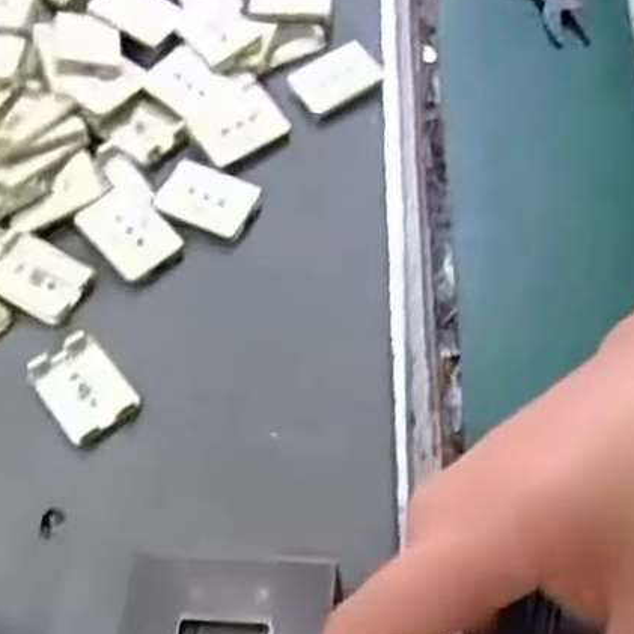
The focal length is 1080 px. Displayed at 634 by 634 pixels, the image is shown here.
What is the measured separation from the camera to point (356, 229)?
0.45m

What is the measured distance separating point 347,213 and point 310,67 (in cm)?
7.3

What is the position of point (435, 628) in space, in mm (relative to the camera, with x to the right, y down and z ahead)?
(25, 63, 224)

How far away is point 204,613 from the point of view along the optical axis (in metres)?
0.35

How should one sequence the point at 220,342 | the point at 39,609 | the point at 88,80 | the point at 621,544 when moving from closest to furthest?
the point at 621,544
the point at 39,609
the point at 220,342
the point at 88,80

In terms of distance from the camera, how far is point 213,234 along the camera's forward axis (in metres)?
0.44

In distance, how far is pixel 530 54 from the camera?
0.53 metres

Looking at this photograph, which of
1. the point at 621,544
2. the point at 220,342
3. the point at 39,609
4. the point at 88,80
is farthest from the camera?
the point at 88,80

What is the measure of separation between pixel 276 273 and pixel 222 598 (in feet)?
0.46

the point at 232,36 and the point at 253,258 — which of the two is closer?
the point at 253,258

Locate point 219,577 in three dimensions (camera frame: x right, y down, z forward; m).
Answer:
(-0.030, 0.081, 0.351)

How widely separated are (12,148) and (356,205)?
14.0 centimetres

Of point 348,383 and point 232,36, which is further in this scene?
point 232,36

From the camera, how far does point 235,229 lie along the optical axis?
17.29 inches

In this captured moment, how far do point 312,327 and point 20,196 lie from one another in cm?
12.9

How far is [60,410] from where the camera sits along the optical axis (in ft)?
1.34

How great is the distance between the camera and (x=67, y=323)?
42.5 cm

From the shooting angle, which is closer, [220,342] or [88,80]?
[220,342]

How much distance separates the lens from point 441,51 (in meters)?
0.55

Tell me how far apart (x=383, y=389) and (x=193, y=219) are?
0.338 feet

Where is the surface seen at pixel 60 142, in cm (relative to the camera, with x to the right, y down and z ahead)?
(-10.5, -7.3, 45.3)

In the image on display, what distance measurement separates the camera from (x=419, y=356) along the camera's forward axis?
439 mm

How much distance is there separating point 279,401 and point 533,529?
0.19 meters
